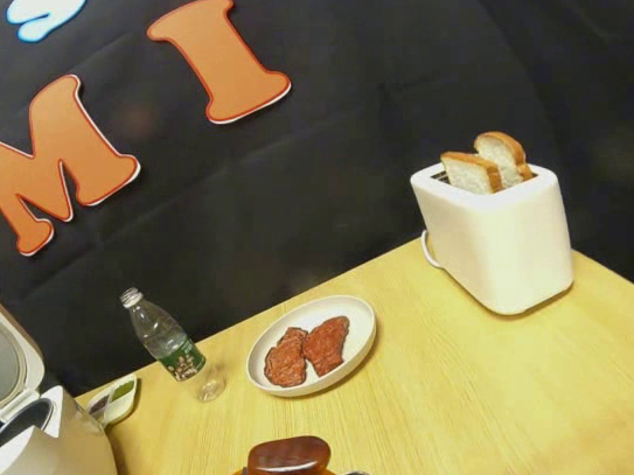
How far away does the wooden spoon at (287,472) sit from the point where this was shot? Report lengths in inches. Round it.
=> 4 inches
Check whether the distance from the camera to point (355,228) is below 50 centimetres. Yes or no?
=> No
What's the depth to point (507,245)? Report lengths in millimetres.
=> 341 millimetres
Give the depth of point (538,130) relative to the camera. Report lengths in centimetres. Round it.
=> 66 centimetres
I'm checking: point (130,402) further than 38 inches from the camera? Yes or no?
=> No
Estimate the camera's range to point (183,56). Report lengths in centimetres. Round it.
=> 58 centimetres
